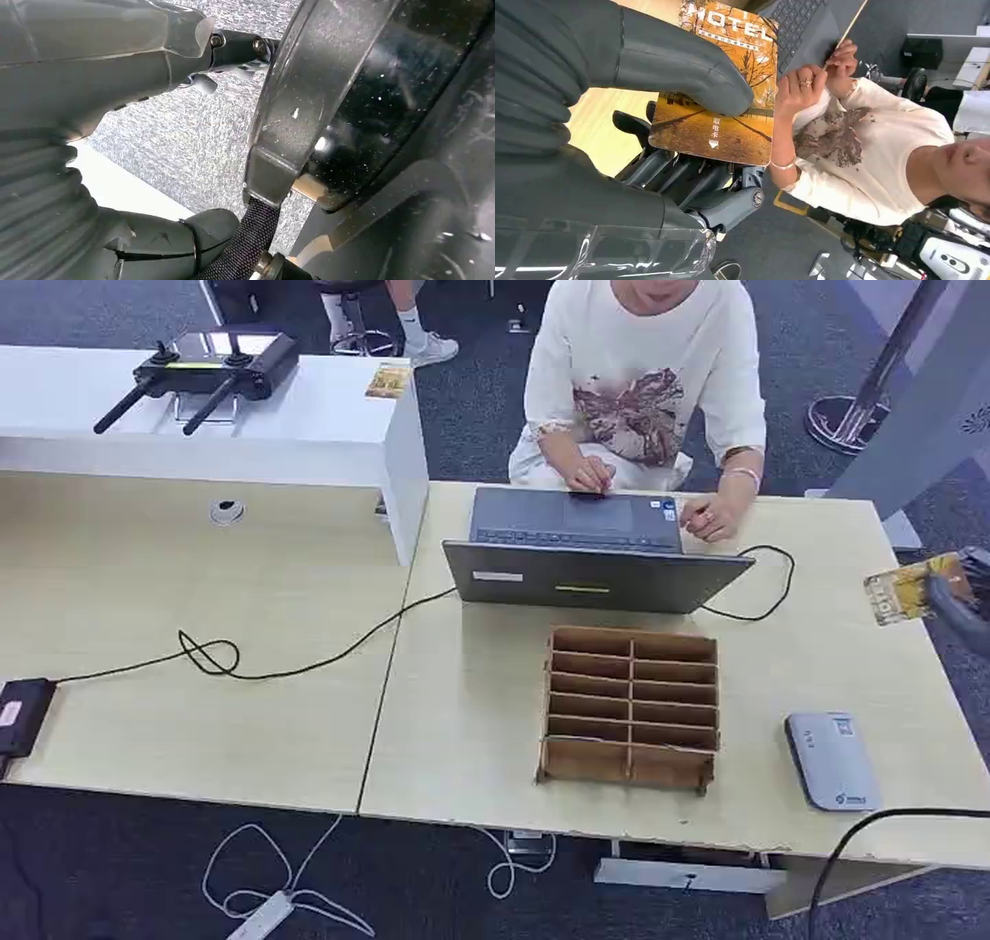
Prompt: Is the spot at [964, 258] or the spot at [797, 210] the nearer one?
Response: The spot at [964, 258] is nearer the lens.

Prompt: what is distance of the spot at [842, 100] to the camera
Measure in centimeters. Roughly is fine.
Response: Depth: 87 cm.

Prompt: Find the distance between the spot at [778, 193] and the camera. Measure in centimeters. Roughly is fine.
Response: Depth: 210 cm.

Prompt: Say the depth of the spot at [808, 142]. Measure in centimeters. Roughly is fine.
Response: About 86 cm from the camera.

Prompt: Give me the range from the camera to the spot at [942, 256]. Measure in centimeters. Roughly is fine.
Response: Approximately 148 cm.

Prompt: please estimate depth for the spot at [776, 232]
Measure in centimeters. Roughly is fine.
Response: Maybe 230 cm.

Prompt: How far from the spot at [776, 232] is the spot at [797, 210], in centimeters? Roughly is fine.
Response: About 31 cm, straight-line.

